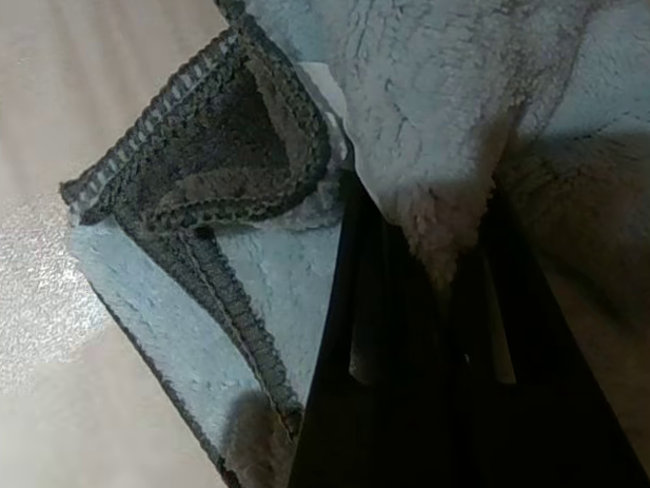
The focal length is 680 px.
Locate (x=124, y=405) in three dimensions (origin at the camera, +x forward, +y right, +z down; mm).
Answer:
(173, -49, 39)

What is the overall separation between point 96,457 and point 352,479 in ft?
0.39

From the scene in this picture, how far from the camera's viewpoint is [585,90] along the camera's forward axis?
0.404ft

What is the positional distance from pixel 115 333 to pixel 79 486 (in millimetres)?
37

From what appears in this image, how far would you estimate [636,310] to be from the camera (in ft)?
0.42

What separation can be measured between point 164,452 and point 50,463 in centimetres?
2.8

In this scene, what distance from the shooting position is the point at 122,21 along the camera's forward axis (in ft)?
0.60

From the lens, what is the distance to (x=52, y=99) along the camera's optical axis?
7.11 inches

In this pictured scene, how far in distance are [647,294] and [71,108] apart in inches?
5.75

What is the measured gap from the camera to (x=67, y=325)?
175 mm

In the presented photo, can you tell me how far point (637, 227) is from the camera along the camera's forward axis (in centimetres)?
12.3

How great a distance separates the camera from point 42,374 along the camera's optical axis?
17.5cm

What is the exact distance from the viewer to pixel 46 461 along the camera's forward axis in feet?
0.57

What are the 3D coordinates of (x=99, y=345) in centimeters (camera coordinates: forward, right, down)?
(17.5, -5.5, 2.5)

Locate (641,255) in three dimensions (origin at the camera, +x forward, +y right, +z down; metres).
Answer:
(0.124, 0.060, 0.002)

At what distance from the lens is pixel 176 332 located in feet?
0.47
